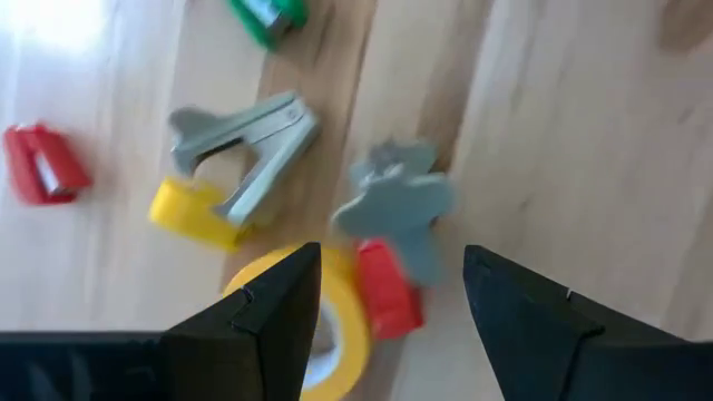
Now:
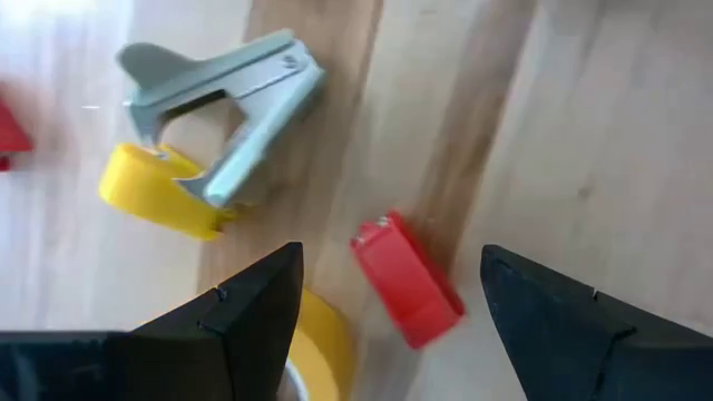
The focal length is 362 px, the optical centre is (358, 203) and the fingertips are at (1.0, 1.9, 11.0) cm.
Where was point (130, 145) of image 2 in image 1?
[172, 180]
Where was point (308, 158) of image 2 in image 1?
[307, 184]
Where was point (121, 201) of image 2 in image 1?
[166, 222]
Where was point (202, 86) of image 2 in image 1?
[226, 135]
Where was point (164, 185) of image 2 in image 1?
[197, 210]
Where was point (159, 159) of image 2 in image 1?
[194, 191]
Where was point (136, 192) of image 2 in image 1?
[177, 215]
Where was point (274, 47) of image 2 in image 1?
[279, 104]
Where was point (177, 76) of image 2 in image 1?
[208, 129]
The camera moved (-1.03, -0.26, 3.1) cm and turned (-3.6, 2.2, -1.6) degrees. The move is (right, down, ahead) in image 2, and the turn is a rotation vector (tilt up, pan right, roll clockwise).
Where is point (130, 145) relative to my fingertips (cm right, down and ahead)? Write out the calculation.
In image 1: (172, 180)
Lens distortion: small
With the camera's turn undone = (172, 180) rotated by (3.6, -2.2, 1.6) degrees = (154, 151)
Disparity in x = 154 - 130 = 24 px
Pixels from centre = 154 - 358 = -204 px
Depth = (focal length * move right - pixels from centre * move ahead) / disparity = (362 * (-1.03) - (-204) * 3.1) / 24 = (-372.86 - (-632.4)) / 24 = 259.54 / 24 = 10.8 cm
Right of the camera = (x - centre x) * depth / focal length = (130 - 358) * 10.8 / 362 = -6.8 cm
Down from the camera = (y - centre y) * depth / focal length = (145 - 203) * 10.8 / 362 = -1.7 cm
From the fingertips = (right, down, depth) - fingertips = (-6.8, -1.7, 10.8) - (1.0, 1.9, 11.0) = (-7.8, -3.6, -0.2) cm
Would the fingertips close on that exact spot? no
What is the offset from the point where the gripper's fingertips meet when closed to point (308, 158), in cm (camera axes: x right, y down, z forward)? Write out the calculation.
In image 1: (307, 184)
Lens distortion: small
With the camera's turn undone = (307, 184) rotated by (3.6, -2.2, 1.6) degrees = (293, 159)
Disparity in x = 293 - 308 = -15 px
Pixels from centre = 293 - 358 = -65 px
Depth = (focal length * move right - pixels from centre * move ahead) / disparity = (362 * (-1.03) - (-65) * 3.1) / (-15) = (-372.86 - (-201.5)) / (-15) = -171.36 / (-15) = 11.4 cm
Right of the camera = (x - centre x) * depth / focal length = (308 - 358) * 11.4 / 362 = -1.6 cm
Down from the camera = (y - centre y) * depth / focal length = (158 - 203) * 11.4 / 362 = -1.4 cm
From the fingertips = (right, down, depth) - fingertips = (-1.6, -1.4, 11.4) - (1.0, 1.9, 11.0) = (-2.6, -3.3, 0.4) cm
Would the fingertips close on that exact spot? no
